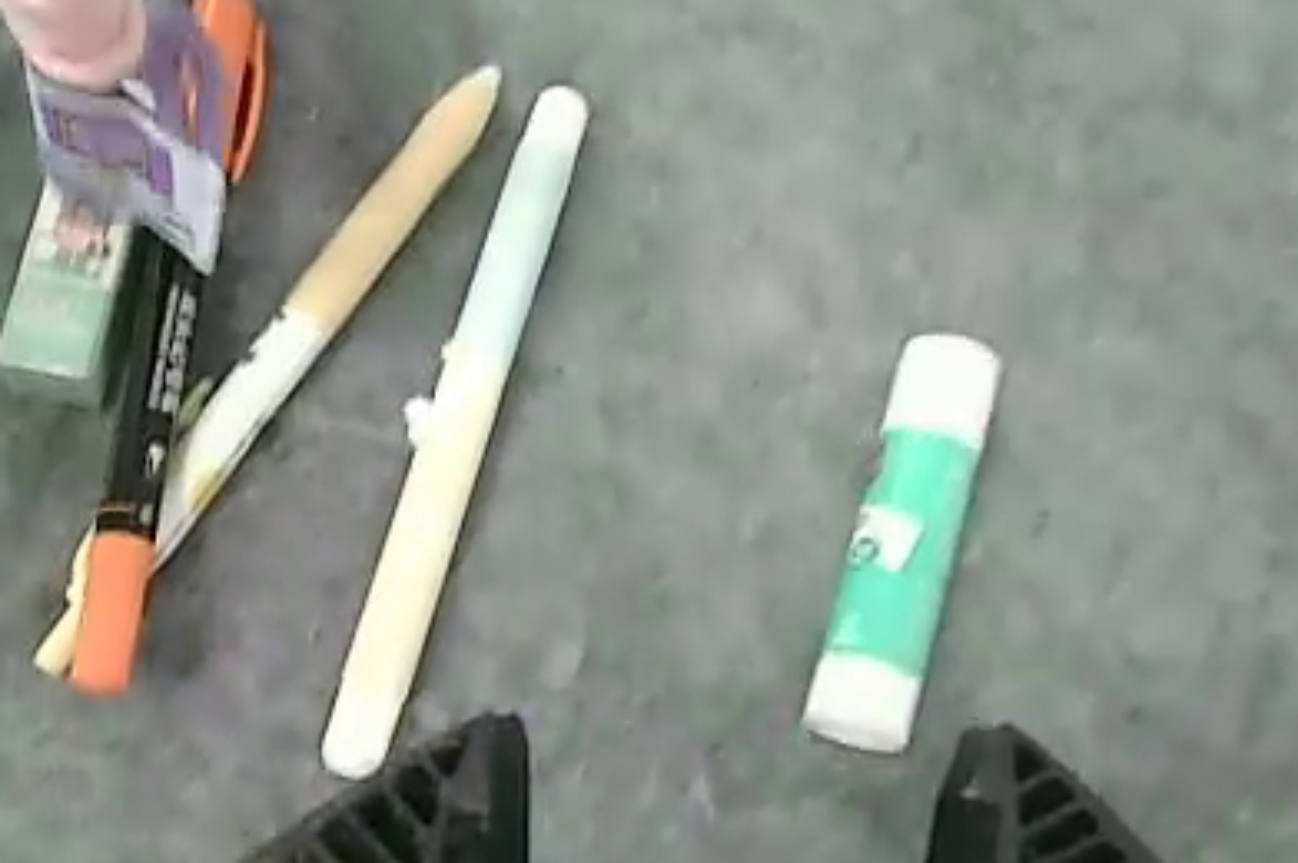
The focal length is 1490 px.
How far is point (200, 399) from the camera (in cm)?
27.7
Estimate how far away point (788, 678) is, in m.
0.287
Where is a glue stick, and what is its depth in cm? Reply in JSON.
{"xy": [904, 542], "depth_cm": 28.1}
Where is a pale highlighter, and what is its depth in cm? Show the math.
Location: (449, 433)
Edge pixels: (339, 774), (554, 87)
Apparent size = sqrt((554 - 339)^2 + (774 - 87)^2) = 720 px
Physical size: about 14.4 cm
Distance from the camera = focal length * physical size / apparent size = 1490 * 14.4 / 720 = 29.8 cm
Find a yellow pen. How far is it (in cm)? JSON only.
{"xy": [360, 270], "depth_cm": 28.5}
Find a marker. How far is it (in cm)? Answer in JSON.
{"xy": [151, 403], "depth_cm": 25.9}
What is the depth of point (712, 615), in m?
0.287
